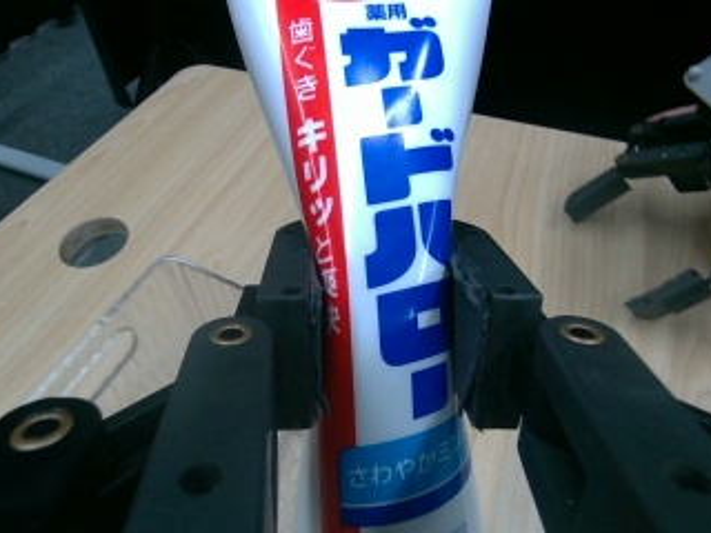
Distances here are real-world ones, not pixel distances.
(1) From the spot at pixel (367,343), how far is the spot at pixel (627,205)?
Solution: About 337 millimeters
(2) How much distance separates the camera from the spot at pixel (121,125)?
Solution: About 448 millimeters
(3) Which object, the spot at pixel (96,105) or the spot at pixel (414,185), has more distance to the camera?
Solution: The spot at pixel (96,105)
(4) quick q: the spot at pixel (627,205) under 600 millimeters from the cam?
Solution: Yes
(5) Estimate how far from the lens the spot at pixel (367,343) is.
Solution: About 91 millimeters
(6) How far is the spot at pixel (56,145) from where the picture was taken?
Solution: About 1593 millimeters
